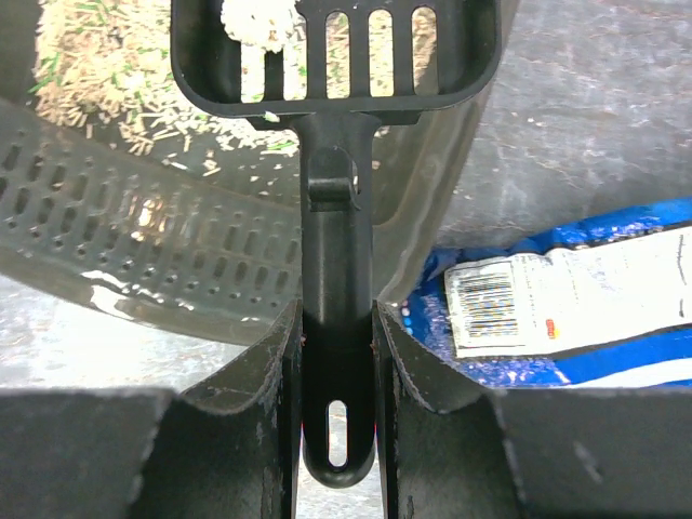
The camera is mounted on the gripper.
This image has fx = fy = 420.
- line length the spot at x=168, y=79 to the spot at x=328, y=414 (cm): 23
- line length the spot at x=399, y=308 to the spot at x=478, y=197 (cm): 10
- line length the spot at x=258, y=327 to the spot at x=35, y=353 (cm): 16
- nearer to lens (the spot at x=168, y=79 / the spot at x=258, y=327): spot at x=258, y=327
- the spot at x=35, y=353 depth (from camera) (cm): 26
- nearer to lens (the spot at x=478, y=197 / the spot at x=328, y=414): spot at x=328, y=414
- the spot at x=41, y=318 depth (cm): 26
